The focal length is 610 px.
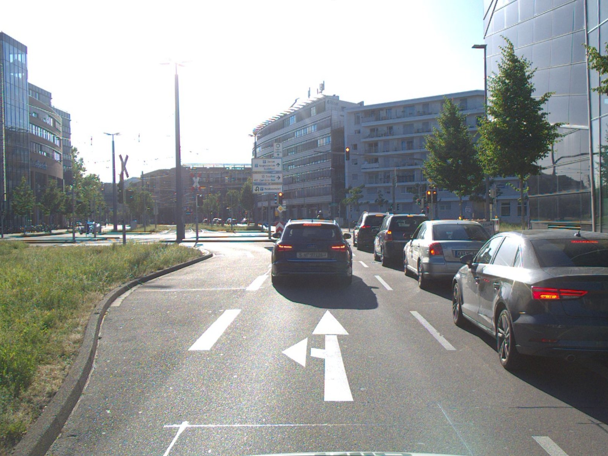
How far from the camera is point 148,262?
18318 mm

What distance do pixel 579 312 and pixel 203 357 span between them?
388 centimetres

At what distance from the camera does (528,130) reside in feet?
70.2

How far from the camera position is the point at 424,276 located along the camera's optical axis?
13.5 meters

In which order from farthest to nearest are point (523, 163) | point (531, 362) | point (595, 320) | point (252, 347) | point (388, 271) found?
1. point (523, 163)
2. point (388, 271)
3. point (252, 347)
4. point (531, 362)
5. point (595, 320)

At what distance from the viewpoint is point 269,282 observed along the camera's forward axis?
1393 centimetres

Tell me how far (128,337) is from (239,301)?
3251 mm

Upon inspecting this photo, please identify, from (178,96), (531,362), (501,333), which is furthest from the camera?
(178,96)

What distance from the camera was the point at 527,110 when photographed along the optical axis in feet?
69.4

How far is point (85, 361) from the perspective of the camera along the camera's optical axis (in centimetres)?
617

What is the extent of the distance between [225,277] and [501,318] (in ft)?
32.6

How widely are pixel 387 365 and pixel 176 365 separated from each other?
216 cm

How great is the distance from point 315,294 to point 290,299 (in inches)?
33.2

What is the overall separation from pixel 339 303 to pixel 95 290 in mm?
4652

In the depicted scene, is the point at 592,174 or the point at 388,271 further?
the point at 592,174

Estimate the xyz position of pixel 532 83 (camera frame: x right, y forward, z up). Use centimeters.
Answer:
(808, 2136, 490)

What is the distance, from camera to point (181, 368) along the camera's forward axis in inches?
249

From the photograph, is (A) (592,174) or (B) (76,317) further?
(A) (592,174)

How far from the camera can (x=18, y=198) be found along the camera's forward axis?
81111mm

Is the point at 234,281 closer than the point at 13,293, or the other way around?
the point at 13,293

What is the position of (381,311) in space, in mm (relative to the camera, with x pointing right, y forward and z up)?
(1255, 9881, -1286)

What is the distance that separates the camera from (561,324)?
551 cm

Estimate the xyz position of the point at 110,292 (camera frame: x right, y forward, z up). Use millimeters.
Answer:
(-3639, 11747, -1162)
